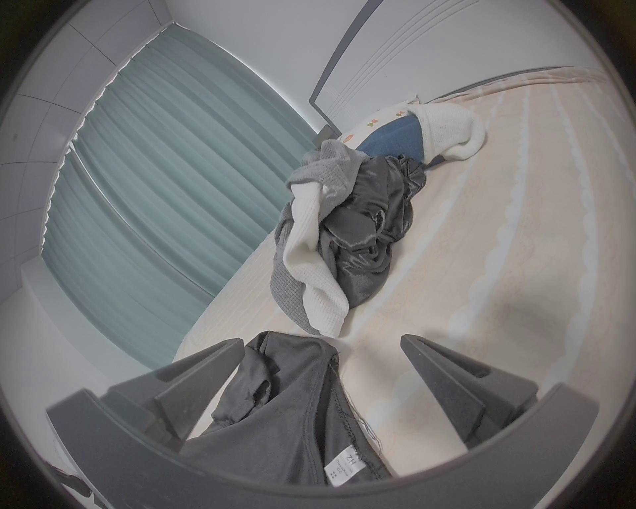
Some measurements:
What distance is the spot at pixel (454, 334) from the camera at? It's 9.3 cm away.
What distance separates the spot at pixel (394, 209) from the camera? It's 21.6 cm away.
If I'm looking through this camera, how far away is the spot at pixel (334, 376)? Approximately 13.1 cm.
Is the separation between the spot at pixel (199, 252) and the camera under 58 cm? No
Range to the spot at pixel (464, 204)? 15.0 cm or so.
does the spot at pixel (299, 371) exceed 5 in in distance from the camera Yes
